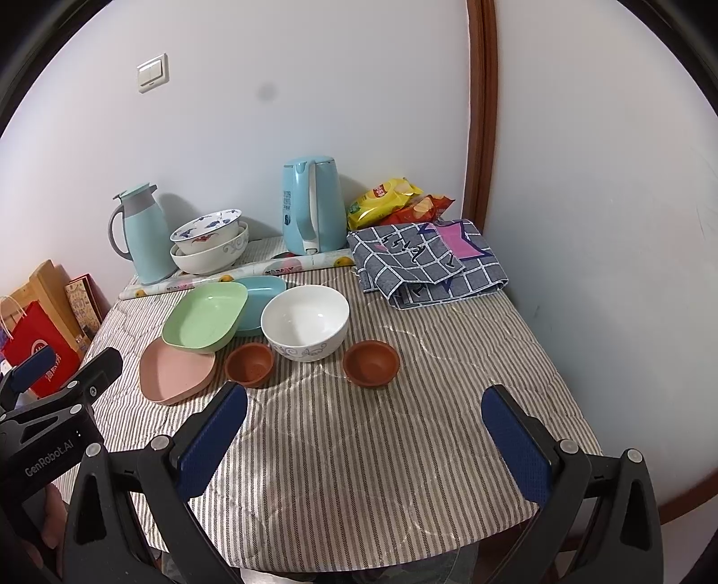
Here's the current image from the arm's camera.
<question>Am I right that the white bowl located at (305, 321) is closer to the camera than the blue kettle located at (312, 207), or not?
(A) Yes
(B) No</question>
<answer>A</answer>
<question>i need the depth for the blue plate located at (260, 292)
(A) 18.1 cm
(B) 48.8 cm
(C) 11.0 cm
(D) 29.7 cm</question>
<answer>B</answer>
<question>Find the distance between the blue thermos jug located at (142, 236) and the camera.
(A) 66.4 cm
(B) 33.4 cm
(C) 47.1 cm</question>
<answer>C</answer>
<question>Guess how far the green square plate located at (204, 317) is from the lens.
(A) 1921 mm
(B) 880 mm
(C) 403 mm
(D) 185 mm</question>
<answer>C</answer>
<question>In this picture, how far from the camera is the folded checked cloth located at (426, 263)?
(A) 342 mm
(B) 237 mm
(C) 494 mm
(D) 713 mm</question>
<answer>C</answer>
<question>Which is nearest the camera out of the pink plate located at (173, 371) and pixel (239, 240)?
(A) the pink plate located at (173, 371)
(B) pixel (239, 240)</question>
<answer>A</answer>
